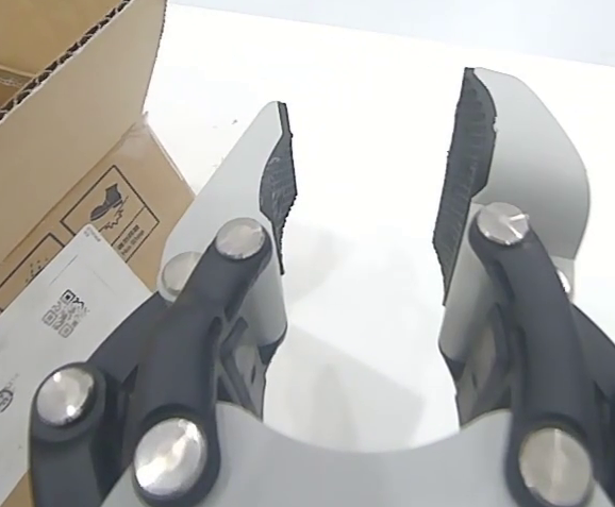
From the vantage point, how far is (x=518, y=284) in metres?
0.08

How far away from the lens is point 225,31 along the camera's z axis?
537 mm

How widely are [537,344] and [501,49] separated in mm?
1404

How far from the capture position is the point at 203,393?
72mm

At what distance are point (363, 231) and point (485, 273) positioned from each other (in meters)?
0.29

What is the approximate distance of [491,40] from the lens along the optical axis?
1.29 m

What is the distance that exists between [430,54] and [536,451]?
451 millimetres

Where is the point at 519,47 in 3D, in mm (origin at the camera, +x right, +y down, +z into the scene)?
(568, -543, 1255)

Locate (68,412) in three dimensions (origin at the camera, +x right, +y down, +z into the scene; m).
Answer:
(-0.030, 0.019, 0.074)

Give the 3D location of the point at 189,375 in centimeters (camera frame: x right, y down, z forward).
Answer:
(-1.5, 1.5, 7.3)

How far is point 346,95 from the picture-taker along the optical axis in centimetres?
44.9

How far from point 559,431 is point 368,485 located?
2.3cm

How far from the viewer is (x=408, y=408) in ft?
1.01

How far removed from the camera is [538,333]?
0.07 metres

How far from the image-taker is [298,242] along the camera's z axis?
0.38 m

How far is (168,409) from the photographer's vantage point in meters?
0.07
